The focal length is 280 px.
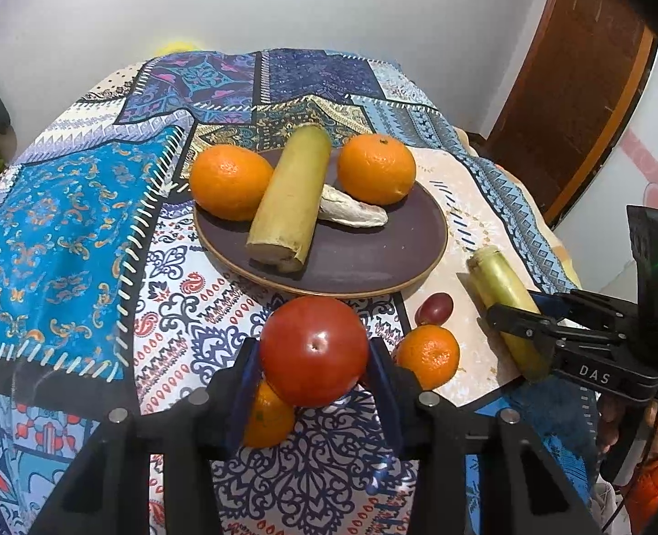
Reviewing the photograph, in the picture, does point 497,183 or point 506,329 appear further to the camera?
point 497,183

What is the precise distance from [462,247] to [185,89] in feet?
1.322

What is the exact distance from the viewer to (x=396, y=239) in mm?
208

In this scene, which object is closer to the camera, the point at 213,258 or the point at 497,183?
the point at 213,258

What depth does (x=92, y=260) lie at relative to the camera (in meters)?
0.153

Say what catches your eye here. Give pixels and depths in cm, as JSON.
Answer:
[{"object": "tomato", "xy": [315, 351], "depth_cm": 9.7}, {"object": "plate", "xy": [361, 271], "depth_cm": 18.0}]

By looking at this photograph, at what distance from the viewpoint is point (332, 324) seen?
0.103 meters

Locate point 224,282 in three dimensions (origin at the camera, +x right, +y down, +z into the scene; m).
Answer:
(-0.064, 0.009, 0.166)

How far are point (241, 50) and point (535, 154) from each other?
1872mm

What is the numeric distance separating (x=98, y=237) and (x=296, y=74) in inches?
15.71

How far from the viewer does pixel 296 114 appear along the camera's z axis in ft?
1.036

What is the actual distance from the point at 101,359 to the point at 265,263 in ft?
0.396

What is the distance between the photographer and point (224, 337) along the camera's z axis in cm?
14.8

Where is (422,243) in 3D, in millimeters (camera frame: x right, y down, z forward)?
(68, -17, 197)

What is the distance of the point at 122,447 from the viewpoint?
0.150 feet

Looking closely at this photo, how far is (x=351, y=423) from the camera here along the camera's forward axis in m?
0.133

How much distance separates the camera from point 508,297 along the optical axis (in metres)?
0.173

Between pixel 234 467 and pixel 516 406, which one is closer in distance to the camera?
pixel 234 467
